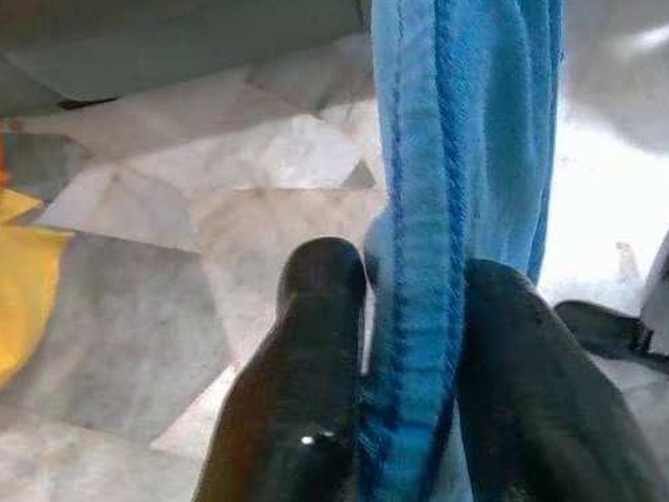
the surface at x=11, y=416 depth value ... 836 millimeters.
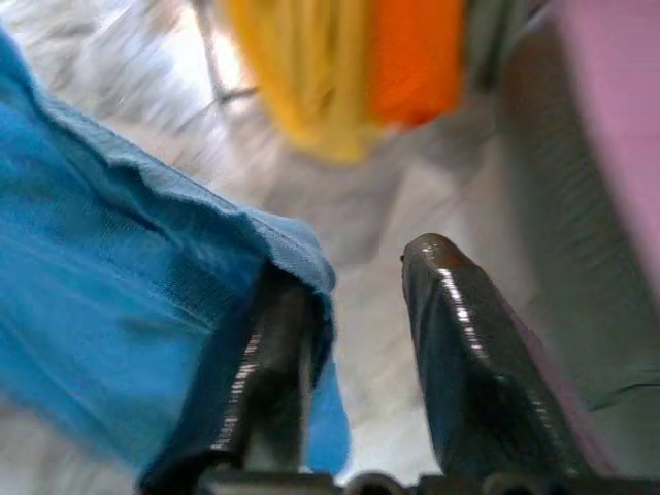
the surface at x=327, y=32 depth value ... 597 millimeters.
